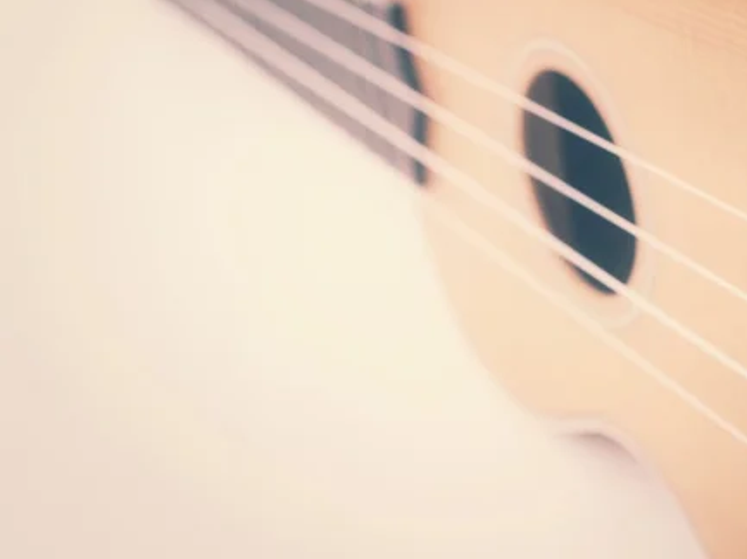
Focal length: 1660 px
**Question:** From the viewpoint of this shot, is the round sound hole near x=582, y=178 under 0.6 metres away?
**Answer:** Yes

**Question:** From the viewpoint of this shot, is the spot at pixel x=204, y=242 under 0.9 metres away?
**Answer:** Yes

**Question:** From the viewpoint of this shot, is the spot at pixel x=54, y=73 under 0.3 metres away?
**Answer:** No

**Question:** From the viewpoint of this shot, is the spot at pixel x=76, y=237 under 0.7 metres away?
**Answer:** Yes

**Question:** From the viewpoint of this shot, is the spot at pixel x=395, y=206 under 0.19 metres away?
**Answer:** No

